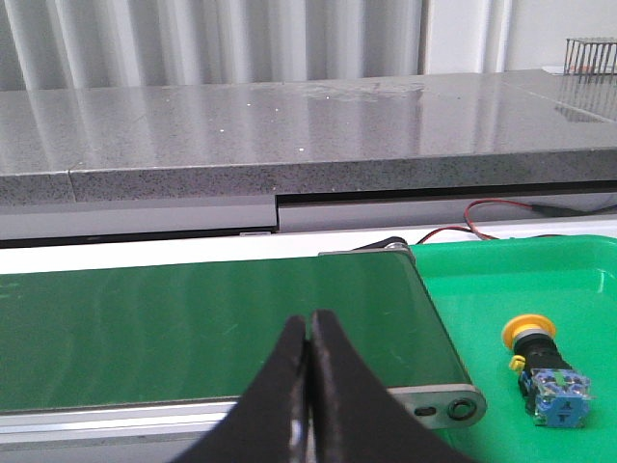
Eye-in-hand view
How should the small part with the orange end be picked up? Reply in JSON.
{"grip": "close the jaws gently around the narrow black middle", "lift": "straight up", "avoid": "squeezing too hard"}
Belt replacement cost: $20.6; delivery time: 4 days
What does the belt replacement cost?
The belt replacement costs $20.6.
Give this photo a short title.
Gripper above a green work area
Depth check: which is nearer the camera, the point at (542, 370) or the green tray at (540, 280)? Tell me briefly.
The point at (542, 370) is in front.
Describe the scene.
A dark gripper reaches in from the bottom over a dark green belt-like surface with metal edges. To its right, a small orange, black and blue part lies on a brighter green surface, with a red wire behind. A speckled grey counter runs across the back.
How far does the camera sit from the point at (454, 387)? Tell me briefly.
Close to 0.255 m.
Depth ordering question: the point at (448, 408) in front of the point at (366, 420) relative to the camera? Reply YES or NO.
NO
